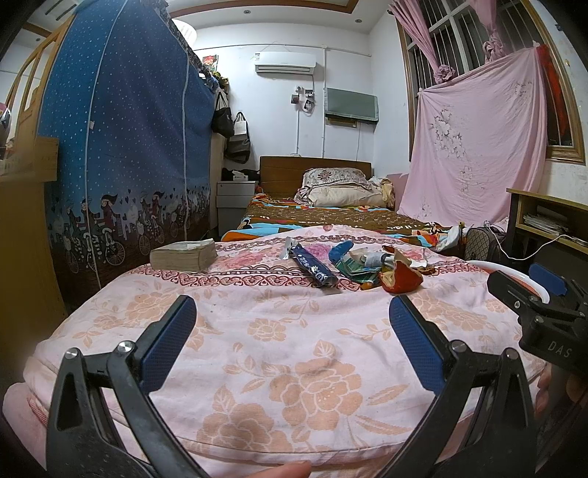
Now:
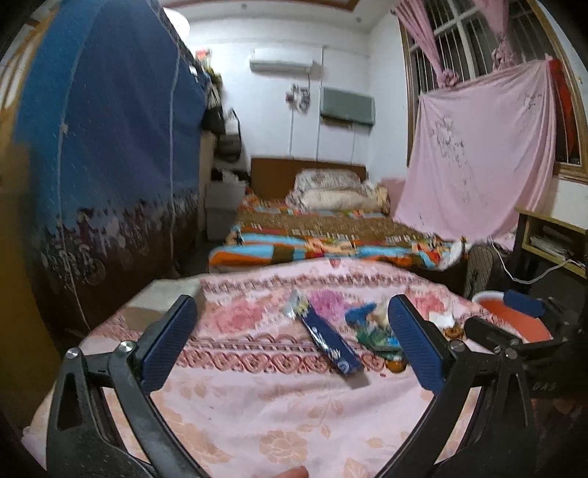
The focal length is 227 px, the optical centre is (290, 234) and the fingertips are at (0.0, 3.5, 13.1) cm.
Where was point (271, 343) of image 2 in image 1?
[267, 270]
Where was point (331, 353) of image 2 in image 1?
[311, 268]
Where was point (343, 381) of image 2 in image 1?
[321, 291]
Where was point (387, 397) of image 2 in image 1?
[357, 303]
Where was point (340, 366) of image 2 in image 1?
[317, 276]
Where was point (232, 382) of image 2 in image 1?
[232, 289]
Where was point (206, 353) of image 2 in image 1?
[214, 278]
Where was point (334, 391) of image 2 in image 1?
[313, 297]
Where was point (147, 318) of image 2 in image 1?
[169, 258]
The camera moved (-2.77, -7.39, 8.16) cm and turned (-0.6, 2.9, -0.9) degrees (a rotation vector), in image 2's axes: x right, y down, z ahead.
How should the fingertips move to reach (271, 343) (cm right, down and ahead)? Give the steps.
Same point in image 1: (267, 270)
Lens distortion: too large to triangulate
Depth ≈ 22.7 cm
Right of the camera ≈ -2.0 cm
Down from the camera ≈ 11.9 cm
Offset = (right, down, depth) − fingertips = (-2.0, 11.9, 22.7) − (0.0, 3.5, 13.1) = (-2.0, 8.4, 9.6) cm
Between the fingers? no
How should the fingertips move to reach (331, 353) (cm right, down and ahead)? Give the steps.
Same point in image 1: (311, 268)
Lens distortion: too large to triangulate
Depth ≈ 19.1 cm
Right of the camera ≈ 3.9 cm
Down from the camera ≈ 11.3 cm
Offset = (right, down, depth) − fingertips = (3.9, 11.3, 19.1) − (0.0, 3.5, 13.1) = (3.9, 7.8, 6.0) cm
Between the fingers? no
